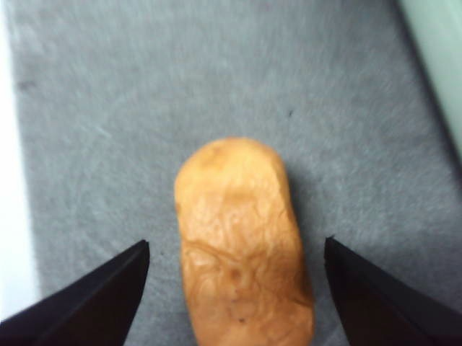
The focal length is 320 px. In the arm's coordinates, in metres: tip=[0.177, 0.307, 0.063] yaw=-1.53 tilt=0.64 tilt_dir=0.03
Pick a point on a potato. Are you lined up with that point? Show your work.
Potato: pixel (242, 245)
Where the gripper would land, going straight down: (239, 250)
Offset right in the image ≈ 0.001 m
Offset up in the image ≈ 0.001 m
Image right, in the arm's axes = (cos(yaw), sin(yaw)) = (cos(-1.53), sin(-1.53)) = (0.041, -0.999)
Image up, in the arm's axes = (-sin(yaw), cos(yaw)) = (0.999, 0.041)
Move = offset right × image right + offset up × image up = 0.001 × (0.041, -0.999) + 0.001 × (0.999, 0.041) = (0.001, -0.001) m
New position = tip + move = (0.177, 0.307) + (0.001, -0.001) = (0.178, 0.306) m
Distance to move = √(0.001² + (-0.001)²) = 0.001 m
Lined up (within 0.02 m)? 0.001 < 0.02, so yes
